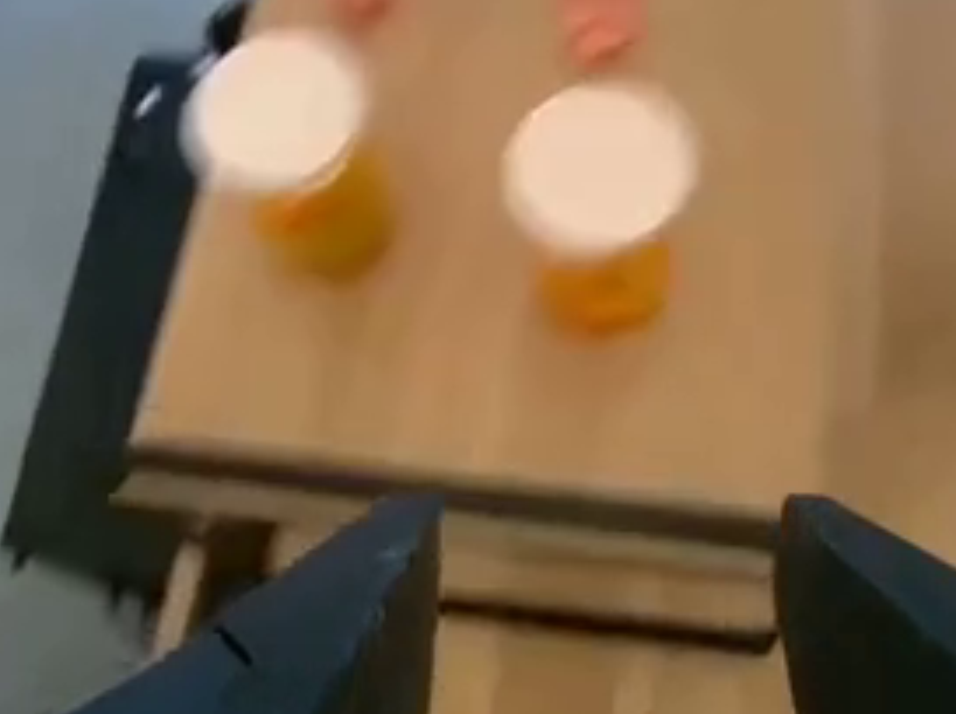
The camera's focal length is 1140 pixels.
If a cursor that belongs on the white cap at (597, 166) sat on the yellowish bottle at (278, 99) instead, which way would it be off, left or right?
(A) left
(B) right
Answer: (A) left
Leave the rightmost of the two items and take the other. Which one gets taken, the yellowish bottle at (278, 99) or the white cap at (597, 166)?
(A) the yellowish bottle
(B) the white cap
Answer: (A) the yellowish bottle
